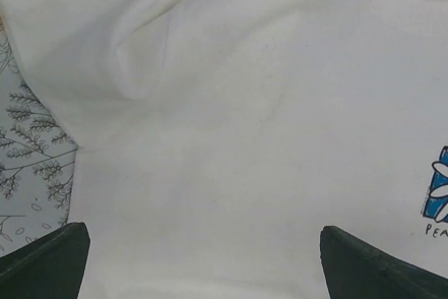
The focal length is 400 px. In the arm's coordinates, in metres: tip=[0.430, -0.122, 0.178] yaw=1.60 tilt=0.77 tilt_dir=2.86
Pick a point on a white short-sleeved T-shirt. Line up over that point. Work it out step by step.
White short-sleeved T-shirt: at (285, 96)
Where the gripper would land: (147, 181)
Gap right in the image ~ 0.108 m
Gap up in the image ~ 0.063 m
Image right, in the arm's axes = (cos(yaw), sin(yaw)) = (cos(1.60), sin(1.60)) = (-0.029, 1.000)
Image up, in the arm's axes = (-sin(yaw), cos(yaw)) = (-1.000, -0.029)
Move = gap right * image right + gap up * image up = 0.108 * (-0.029, 1.000) + 0.063 * (-1.000, -0.029) = (-0.066, 0.106) m
Goal = tip + move = (0.430, -0.122) + (-0.066, 0.106) = (0.364, -0.016) m
Distance to move = sqrt((-0.066)**2 + 0.106**2) = 0.125 m
Lined up to begin with (within 0.02 m)? 0.125 >= 0.02, so no
